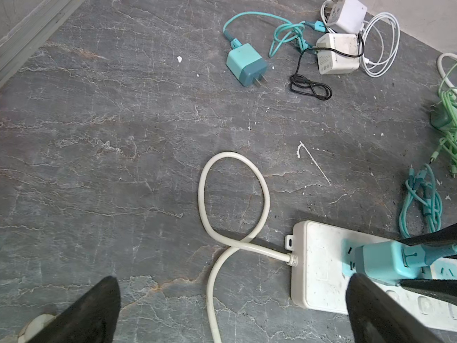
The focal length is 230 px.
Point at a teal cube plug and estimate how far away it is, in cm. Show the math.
Position in the image: (245, 62)
Edge pixels: (233, 74), (258, 53)
Apparent size = sqrt((258 - 233)^2 + (74 - 53)^2) = 33 px
Real size: about 4.4 cm
Depth = focal length * real size / apparent size = 230 * 4.4 / 33 = 30.7 cm
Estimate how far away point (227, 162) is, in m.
0.288
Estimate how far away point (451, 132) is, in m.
0.394
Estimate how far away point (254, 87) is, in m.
0.345
